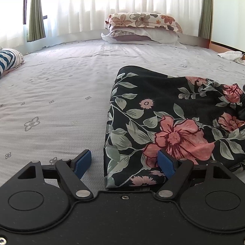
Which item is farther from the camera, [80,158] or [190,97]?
[190,97]

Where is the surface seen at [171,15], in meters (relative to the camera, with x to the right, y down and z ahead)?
(0.607, -1.343, 1.317)

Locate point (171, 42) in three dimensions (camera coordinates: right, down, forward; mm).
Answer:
(469, -763, 1133)

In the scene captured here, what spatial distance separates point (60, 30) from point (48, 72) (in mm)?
1358

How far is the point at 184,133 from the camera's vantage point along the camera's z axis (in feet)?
0.590

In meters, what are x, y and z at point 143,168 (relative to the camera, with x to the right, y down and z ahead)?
(0.021, 0.047, 0.139)

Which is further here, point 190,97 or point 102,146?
point 190,97

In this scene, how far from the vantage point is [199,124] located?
19.2cm

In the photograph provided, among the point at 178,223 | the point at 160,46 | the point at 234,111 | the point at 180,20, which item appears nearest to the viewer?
the point at 178,223

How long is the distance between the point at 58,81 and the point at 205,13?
204.6cm

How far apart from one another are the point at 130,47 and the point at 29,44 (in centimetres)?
134.0

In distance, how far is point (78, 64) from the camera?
51.0cm

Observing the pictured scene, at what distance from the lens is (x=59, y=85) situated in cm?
34.4

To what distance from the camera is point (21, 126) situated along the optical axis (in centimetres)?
20.7

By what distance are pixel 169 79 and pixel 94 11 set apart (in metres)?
1.599

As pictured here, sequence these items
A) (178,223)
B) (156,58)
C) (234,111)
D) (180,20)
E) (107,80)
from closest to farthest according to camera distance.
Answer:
(178,223)
(234,111)
(107,80)
(156,58)
(180,20)

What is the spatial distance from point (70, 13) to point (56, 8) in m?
0.205

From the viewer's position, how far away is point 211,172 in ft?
0.237

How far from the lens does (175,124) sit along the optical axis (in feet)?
0.642

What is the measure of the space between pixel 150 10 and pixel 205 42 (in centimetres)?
87.4

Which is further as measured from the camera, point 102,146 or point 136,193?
point 102,146

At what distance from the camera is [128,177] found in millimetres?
130

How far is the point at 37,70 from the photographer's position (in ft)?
1.678
